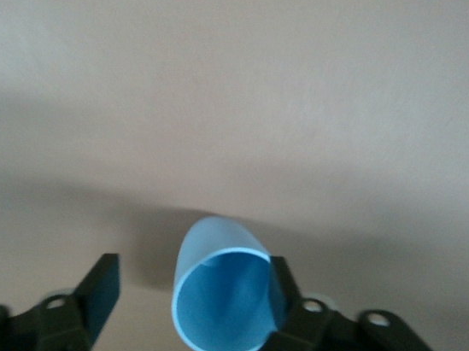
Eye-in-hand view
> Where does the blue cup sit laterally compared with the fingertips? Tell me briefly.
Something like 0.016 meters right.
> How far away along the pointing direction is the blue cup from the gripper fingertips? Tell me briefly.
Something like 0.085 meters.
